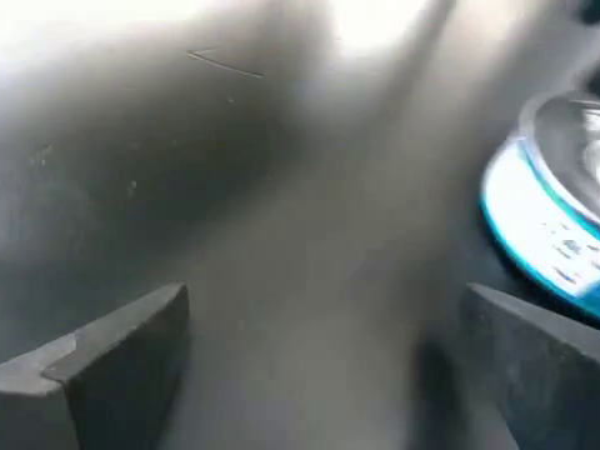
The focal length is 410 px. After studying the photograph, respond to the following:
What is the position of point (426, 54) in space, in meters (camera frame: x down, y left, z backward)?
(-0.091, -0.067, -0.217)

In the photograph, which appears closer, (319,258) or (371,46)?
(319,258)

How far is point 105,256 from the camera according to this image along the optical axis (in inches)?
4.75

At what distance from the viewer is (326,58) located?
7.93 inches

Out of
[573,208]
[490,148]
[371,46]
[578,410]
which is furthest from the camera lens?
[371,46]

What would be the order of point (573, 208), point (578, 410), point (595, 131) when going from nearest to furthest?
point (578, 410), point (573, 208), point (595, 131)

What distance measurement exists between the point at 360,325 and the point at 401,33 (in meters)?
0.179

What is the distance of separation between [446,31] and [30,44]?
216 mm

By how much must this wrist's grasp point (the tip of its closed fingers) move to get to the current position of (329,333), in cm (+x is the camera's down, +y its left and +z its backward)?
(1.1, -0.1, -0.7)

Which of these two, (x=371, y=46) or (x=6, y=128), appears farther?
(x=371, y=46)

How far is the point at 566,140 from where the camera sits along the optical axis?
0.130 metres

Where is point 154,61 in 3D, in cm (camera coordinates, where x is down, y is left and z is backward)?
(-7.4, 6.6, -18.1)

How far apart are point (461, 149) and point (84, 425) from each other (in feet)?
0.541

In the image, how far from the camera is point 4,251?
0.117m

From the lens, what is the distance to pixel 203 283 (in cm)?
12.0

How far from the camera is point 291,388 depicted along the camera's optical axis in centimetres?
10.6

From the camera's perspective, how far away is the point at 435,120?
0.603ft

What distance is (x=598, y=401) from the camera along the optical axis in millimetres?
67

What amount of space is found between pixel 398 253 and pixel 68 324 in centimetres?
10.2

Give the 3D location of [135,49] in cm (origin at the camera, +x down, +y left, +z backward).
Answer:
(-8.1, 7.6, -18.5)

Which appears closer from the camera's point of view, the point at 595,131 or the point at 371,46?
the point at 595,131

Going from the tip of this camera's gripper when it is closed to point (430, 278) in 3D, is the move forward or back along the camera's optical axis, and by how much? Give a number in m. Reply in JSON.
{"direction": "forward", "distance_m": 0.023}

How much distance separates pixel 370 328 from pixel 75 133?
0.126m

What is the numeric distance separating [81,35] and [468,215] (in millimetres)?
188

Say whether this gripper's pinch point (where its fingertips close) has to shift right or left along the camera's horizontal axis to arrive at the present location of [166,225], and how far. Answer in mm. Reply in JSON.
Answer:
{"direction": "left", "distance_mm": 51}

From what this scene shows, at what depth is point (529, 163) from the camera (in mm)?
124

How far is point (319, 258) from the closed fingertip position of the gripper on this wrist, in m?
0.024
